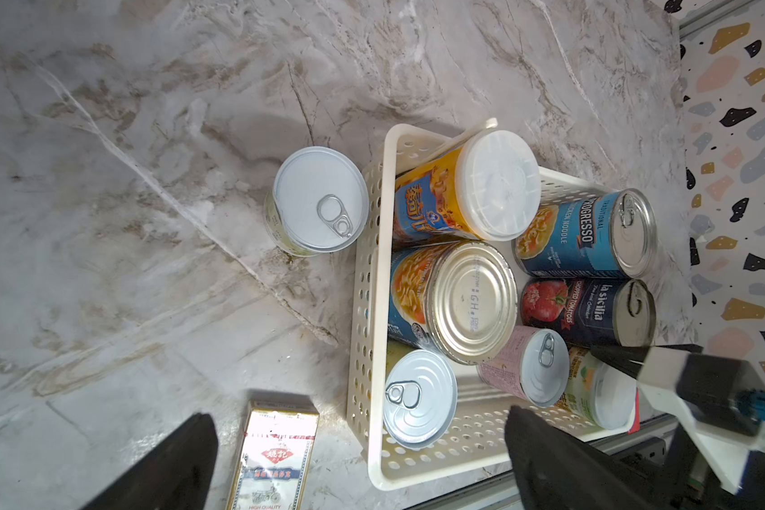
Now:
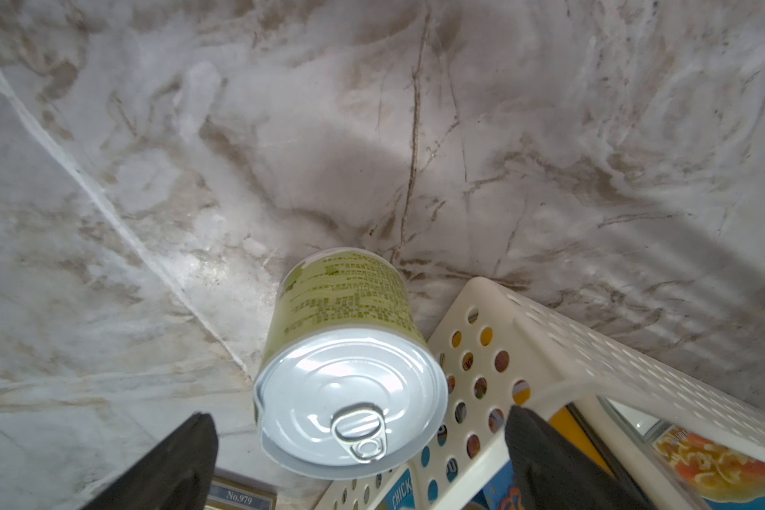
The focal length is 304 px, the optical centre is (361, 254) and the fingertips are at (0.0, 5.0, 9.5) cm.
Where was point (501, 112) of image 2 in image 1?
[334, 93]
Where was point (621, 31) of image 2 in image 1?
[363, 56]
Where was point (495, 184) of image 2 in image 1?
[348, 123]
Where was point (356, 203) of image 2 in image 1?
[288, 148]
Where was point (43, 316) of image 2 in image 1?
[111, 276]
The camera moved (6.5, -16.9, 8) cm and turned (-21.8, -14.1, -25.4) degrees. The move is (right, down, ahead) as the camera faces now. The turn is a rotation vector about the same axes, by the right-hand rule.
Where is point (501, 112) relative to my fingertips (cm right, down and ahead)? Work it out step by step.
In image 1: (334, 93)
Lens distortion: small, but non-square pixels can throw off triangulation
Depth ≈ 13.3 cm
Right of the camera ≈ 6.1 cm
Down from the camera ≈ -5.9 cm
From the fingertips = (right, down, depth) - fingertips = (6.1, -5.9, 13.3) - (0.0, 5.0, 9.5) = (6.1, -10.9, 3.8) cm
Is that point where the fingertips would close? no
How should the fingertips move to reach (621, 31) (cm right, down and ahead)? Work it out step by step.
In image 1: (363, 56)
Lens distortion: small, but non-square pixels can throw off triangulation
Depth ≈ 12.4 cm
Right of the camera ≈ 10.6 cm
Down from the camera ≈ -8.5 cm
From the fingertips = (right, down, depth) - fingertips = (10.6, -8.5, 12.4) - (0.0, 5.0, 9.5) = (10.6, -13.5, 2.9) cm
Is that point where the fingertips would close? no
